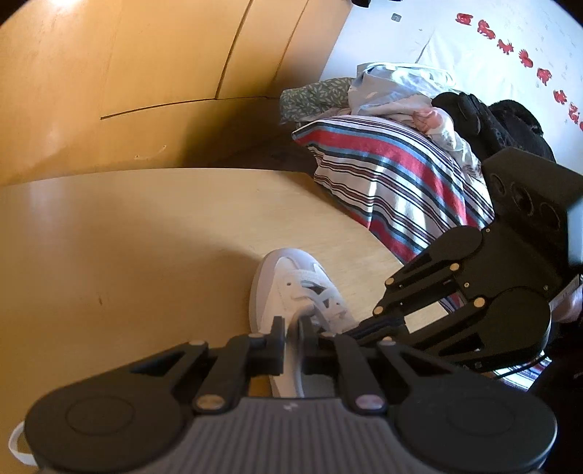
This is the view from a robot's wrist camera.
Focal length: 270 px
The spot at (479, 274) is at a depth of 141 mm.
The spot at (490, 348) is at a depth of 104 mm.
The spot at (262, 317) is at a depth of 215 mm.
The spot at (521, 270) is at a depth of 118 mm.
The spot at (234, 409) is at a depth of 60 mm.
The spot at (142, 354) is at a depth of 204 mm.
